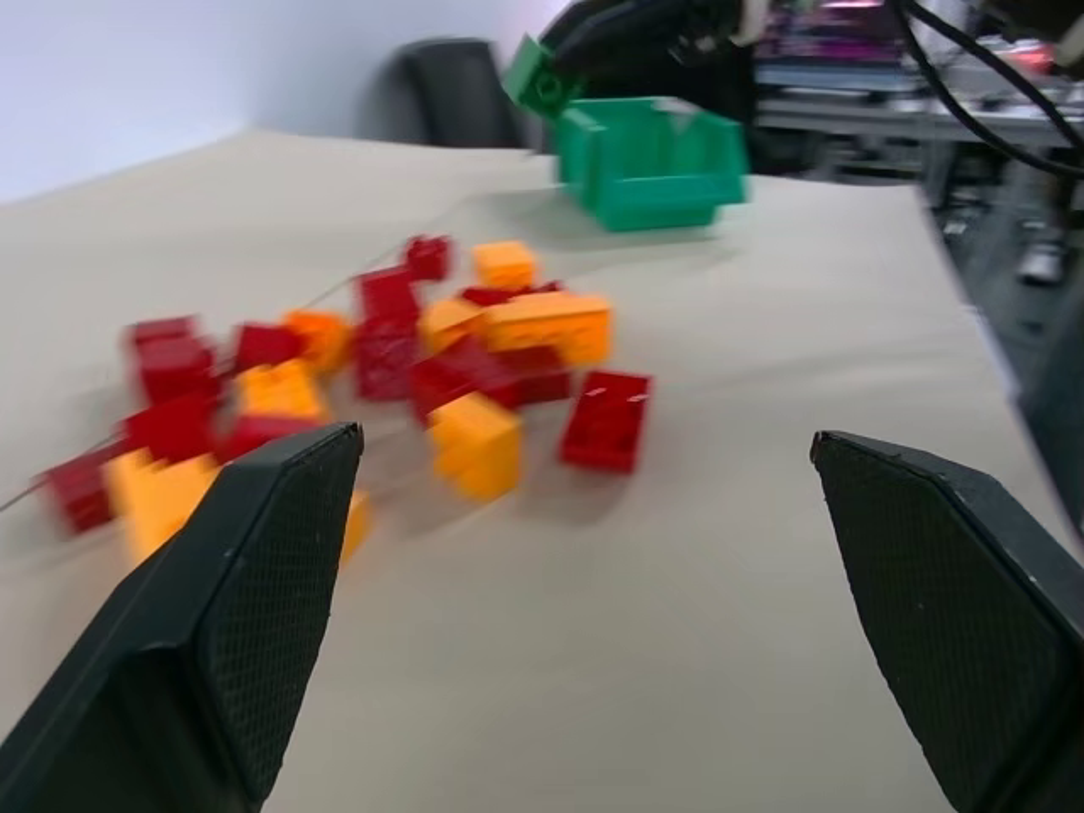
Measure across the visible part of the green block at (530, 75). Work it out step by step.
Physical size ≈ 3.6 cm
Opposite edges: (513, 59), (563, 107)
Apparent size = √((563 - 513)² + (107 - 59)²) = 69 px
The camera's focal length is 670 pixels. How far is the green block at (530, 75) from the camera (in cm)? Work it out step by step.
Distance from the camera = focal length · physical size / apparent size = 670 · 3.6 / 69 = 35.0 cm
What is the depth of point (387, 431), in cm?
30.5
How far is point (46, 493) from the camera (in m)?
0.236
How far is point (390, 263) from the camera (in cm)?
48.4
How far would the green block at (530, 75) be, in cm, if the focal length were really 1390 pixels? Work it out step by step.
Distance from the camera = focal length · physical size / apparent size = 1390 · 3.6 / 69 = 72.5 cm
